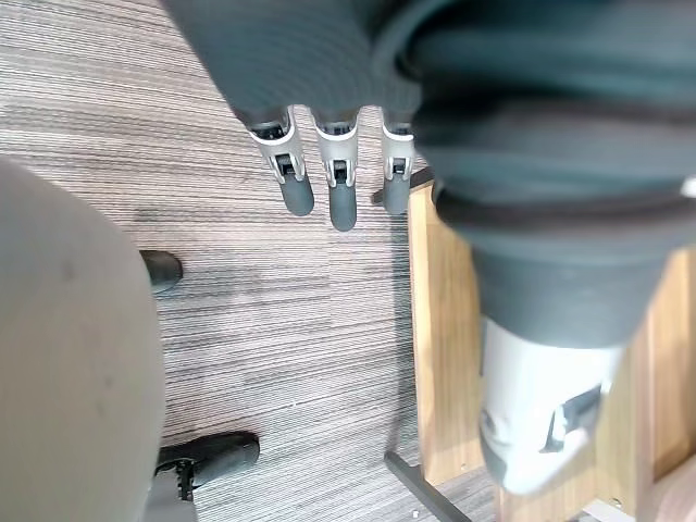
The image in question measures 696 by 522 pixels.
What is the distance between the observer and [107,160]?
405 millimetres

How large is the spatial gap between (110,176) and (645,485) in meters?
0.623

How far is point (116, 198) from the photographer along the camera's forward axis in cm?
41.0

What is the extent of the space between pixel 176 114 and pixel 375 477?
66.1 centimetres

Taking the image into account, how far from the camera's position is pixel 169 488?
38.8cm

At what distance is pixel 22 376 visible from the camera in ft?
0.256

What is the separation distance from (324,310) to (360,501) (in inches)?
13.85

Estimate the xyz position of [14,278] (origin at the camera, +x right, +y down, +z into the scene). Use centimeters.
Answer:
(-9.2, 0.2, 8.6)

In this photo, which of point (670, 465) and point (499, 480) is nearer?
point (499, 480)

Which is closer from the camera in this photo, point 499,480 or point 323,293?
point 499,480

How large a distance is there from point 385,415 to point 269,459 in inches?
8.18

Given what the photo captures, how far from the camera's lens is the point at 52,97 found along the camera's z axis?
381 mm

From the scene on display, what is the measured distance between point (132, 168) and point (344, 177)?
390 mm

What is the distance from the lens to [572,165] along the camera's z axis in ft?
0.130

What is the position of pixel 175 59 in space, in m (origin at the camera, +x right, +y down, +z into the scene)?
(-0.242, -0.282, 0.432)

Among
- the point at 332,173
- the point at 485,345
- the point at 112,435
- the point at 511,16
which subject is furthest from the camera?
the point at 332,173

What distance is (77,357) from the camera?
0.095m

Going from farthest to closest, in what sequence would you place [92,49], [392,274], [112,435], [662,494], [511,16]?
1. [392,274]
2. [92,49]
3. [662,494]
4. [112,435]
5. [511,16]

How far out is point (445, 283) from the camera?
1.676 ft

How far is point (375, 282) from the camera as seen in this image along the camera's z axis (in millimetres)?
577

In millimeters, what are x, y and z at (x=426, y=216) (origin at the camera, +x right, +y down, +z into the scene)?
(107, -84, 503)

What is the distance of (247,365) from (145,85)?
0.403m

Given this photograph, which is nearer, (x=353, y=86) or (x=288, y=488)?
(x=353, y=86)
